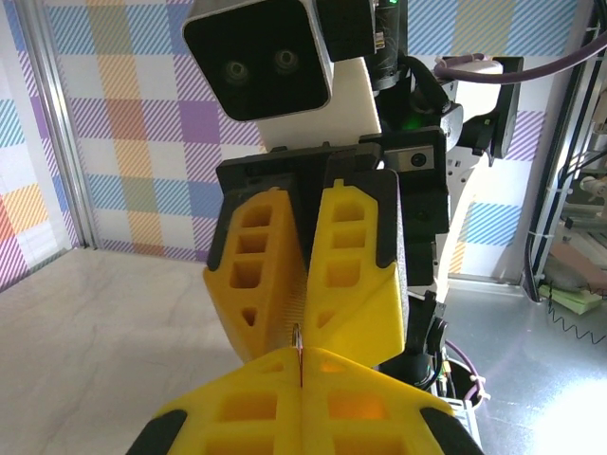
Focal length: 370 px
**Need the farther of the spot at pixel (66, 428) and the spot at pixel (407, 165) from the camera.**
That's the spot at pixel (66, 428).

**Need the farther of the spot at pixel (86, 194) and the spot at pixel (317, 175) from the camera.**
That's the spot at pixel (86, 194).

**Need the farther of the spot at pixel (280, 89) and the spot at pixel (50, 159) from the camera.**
That's the spot at pixel (50, 159).

